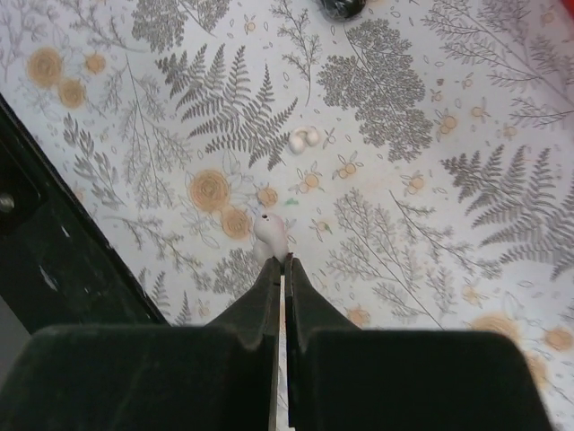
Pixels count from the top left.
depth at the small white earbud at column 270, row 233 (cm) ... 14
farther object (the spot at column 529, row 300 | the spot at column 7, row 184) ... spot at column 7, row 184
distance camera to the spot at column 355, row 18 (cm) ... 32
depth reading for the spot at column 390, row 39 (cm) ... 31
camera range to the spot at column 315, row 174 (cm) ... 33
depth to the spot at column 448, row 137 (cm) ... 31
